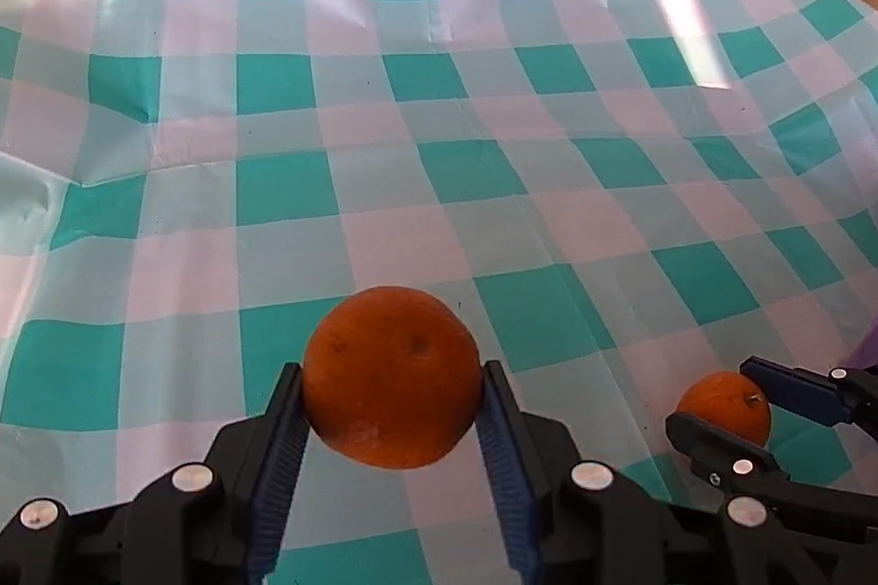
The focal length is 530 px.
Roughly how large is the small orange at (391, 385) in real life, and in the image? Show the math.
True size ≈ 3.9 cm
Edge pixels: (391, 286), (391, 468)
Apparent size = 468 - 286 = 182 px
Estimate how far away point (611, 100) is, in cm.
39.5
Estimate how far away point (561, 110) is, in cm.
38.1
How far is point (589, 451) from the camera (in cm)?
19.7
